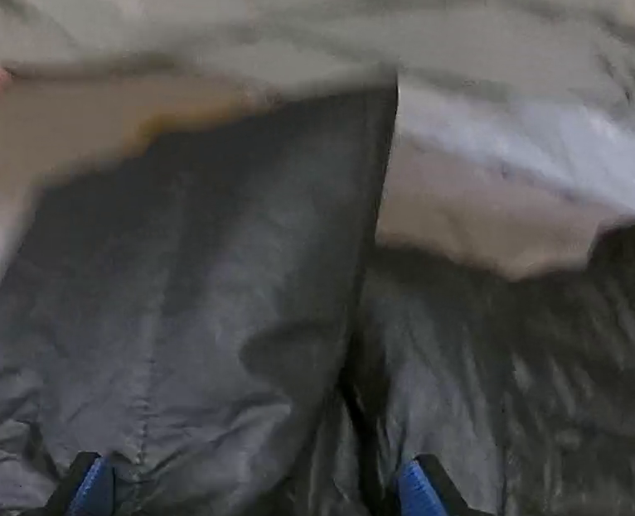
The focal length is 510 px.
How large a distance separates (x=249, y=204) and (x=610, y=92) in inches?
20.04

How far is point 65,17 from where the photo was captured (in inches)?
14.48

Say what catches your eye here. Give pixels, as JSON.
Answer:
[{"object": "dark puffer jacket", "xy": [629, 371]}]

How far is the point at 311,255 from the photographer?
142 millimetres

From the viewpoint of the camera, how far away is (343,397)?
144 millimetres

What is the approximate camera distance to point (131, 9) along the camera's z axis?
0.373 m

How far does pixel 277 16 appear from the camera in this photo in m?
0.405

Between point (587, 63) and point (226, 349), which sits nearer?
point (226, 349)

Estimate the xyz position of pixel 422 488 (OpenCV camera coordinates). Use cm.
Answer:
(2.3, 4.8, 9.9)

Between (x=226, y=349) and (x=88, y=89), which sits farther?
(x=88, y=89)

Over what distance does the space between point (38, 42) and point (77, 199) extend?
0.309 meters

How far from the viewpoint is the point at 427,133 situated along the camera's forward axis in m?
0.399

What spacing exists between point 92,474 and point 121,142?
0.901 ft

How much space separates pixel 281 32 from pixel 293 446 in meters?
0.385

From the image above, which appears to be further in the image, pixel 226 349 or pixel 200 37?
pixel 200 37

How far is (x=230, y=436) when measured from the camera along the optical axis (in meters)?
0.115

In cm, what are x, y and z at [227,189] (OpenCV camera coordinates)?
(-2.7, -2.2, 15.6)

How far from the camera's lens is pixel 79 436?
4.50 inches
